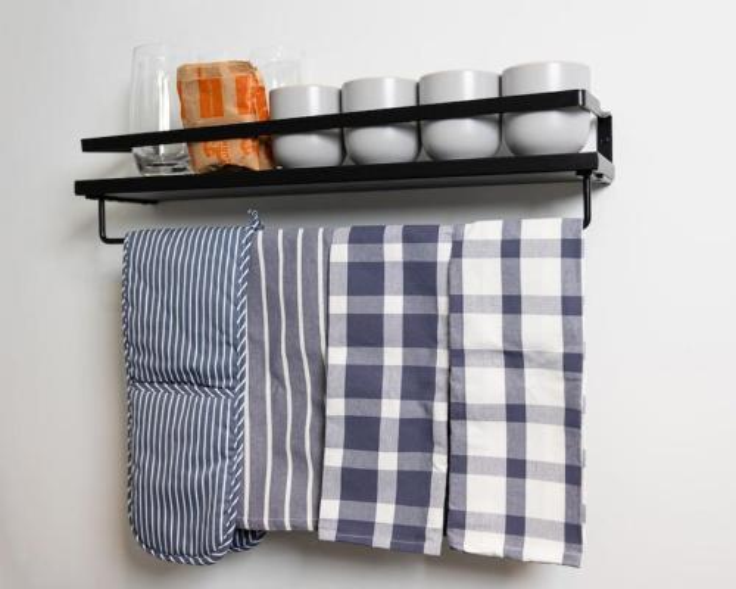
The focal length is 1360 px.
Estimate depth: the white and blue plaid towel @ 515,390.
4.7 ft.
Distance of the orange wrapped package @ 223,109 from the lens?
5.0 ft.
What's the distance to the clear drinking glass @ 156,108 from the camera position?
5.4 ft.
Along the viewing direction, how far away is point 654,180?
4.8 ft.
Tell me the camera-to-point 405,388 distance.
4.8 ft.
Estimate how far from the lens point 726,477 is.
4.8 ft.
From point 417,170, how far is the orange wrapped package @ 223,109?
0.8 ft.
